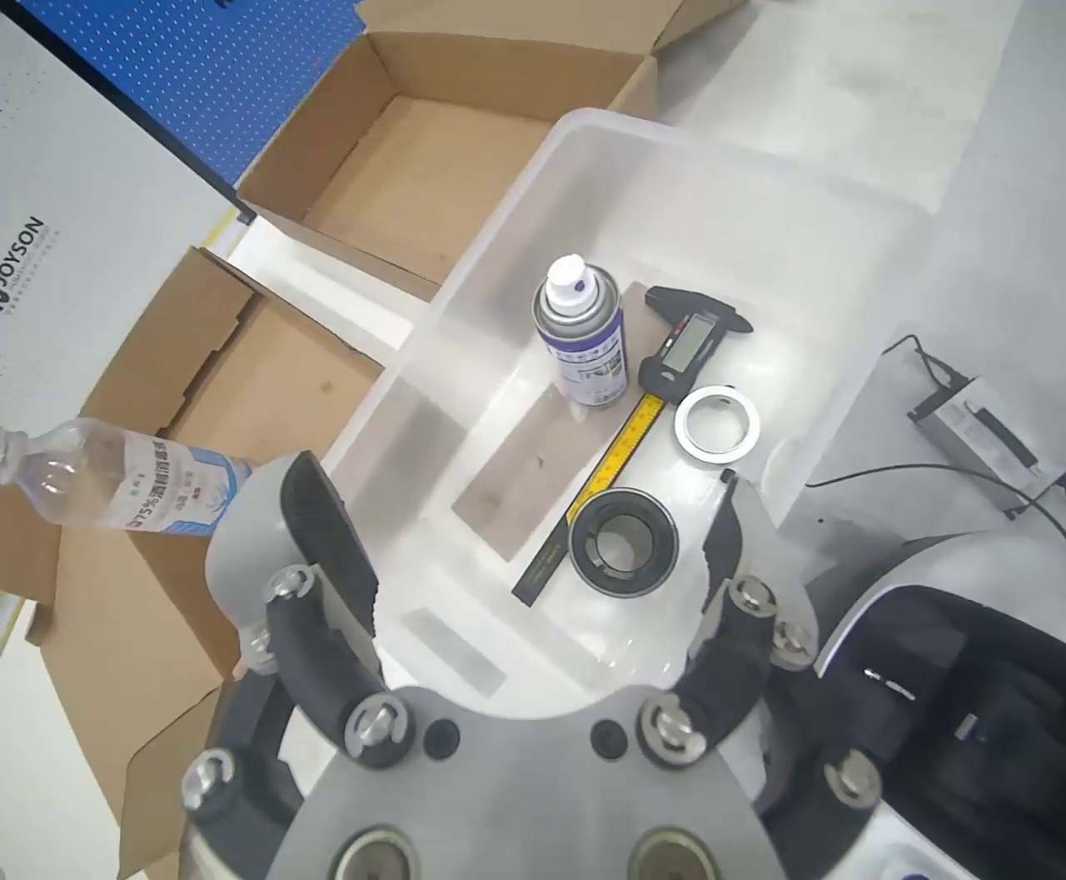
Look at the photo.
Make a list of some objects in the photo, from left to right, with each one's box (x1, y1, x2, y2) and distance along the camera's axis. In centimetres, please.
1. cardboard box: [0, 251, 381, 880]; 28.2 cm
2. black plastic part: [189, 673, 303, 880]; 5.8 cm
3. cardboard box: [238, 0, 740, 300]; 39.6 cm
4. black plastic part: [266, 583, 386, 751]; 7.1 cm
5. translucent plastic bin: [326, 110, 924, 716]; 29.8 cm
6. black plastic part: [423, 719, 461, 761]; 6.1 cm
7. black plastic part: [511, 514, 569, 607]; 25.7 cm
8. spray can: [532, 254, 628, 406]; 18.3 cm
9. black plastic part: [590, 719, 628, 761]; 6.1 cm
10. black plastic part: [638, 287, 752, 405]; 26.7 cm
11. black plastic part: [671, 596, 775, 749]; 7.1 cm
12. white ring: [674, 385, 760, 465]; 24.4 cm
13. black plastic part: [763, 747, 873, 880]; 5.5 cm

